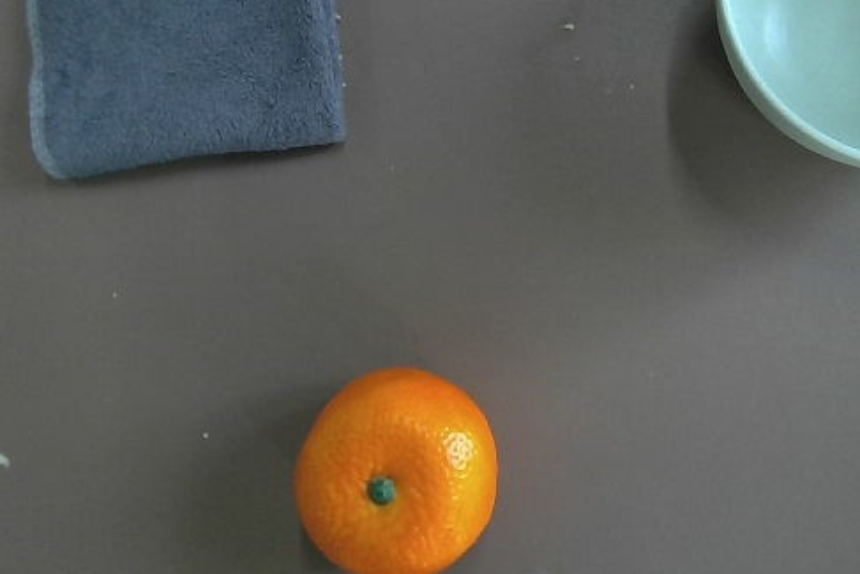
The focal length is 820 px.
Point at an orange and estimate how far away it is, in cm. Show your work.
Location: (398, 475)
Edge pixels: (295, 475), (498, 475)
Apparent size = 498 − 295 = 203 px
True size ≈ 7.0 cm
Distance = focal length × true size ÷ apparent size = 820 × 7.0 ÷ 203 = 28.3 cm
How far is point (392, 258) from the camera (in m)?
0.33
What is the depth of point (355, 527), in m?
0.27
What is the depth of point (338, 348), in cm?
32.7
